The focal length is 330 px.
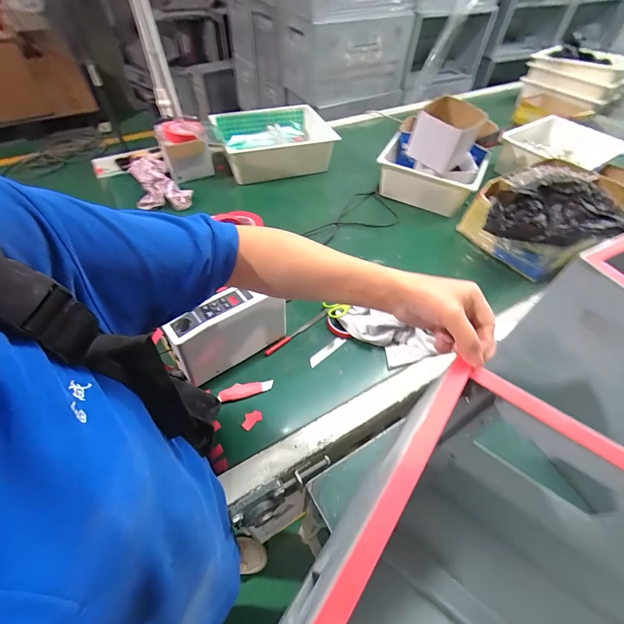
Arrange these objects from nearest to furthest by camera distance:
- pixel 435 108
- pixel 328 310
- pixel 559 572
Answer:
pixel 559 572 → pixel 328 310 → pixel 435 108

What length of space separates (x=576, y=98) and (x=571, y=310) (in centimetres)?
161.8

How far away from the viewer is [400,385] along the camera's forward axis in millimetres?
621

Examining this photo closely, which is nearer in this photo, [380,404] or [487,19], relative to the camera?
[380,404]

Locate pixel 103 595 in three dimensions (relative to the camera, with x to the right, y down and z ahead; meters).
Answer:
(-0.129, 0.175, 0.204)

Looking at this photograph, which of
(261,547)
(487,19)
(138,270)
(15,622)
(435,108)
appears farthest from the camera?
(487,19)

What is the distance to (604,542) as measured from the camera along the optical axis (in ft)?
1.128

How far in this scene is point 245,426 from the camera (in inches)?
22.23

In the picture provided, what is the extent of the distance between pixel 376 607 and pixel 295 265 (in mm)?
455

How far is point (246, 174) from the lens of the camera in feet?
3.486

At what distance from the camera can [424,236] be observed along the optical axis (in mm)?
988

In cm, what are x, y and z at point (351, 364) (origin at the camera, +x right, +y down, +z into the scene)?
(7.9, 10.4, 66.2)

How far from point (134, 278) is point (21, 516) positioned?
0.545 ft

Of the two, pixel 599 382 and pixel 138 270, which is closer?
pixel 138 270

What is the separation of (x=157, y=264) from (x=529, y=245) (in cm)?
82.6

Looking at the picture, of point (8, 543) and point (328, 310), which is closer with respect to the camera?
point (8, 543)

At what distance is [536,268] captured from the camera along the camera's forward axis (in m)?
0.795

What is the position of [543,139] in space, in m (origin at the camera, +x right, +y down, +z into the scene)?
(0.871, -0.649, 1.240)

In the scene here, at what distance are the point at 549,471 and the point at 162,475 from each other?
37.6 cm

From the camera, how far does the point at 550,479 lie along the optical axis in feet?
1.121

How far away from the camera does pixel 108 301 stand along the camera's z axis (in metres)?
0.266

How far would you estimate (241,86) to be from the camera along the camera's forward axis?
220.9 cm

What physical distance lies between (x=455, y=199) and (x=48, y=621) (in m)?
1.066
